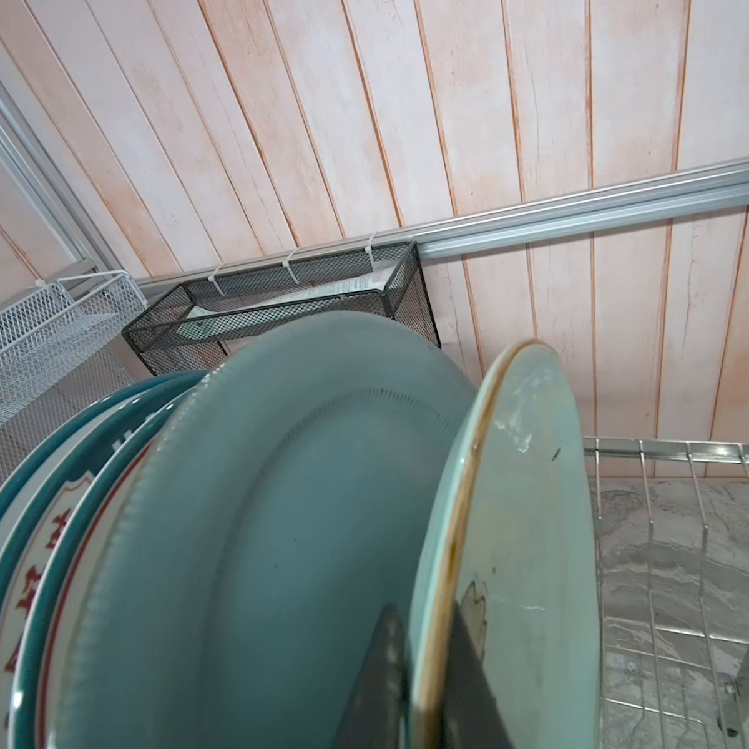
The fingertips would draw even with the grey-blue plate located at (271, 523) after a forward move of 3.3 cm.
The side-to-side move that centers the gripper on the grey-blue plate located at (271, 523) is 4.2 cm to the left.
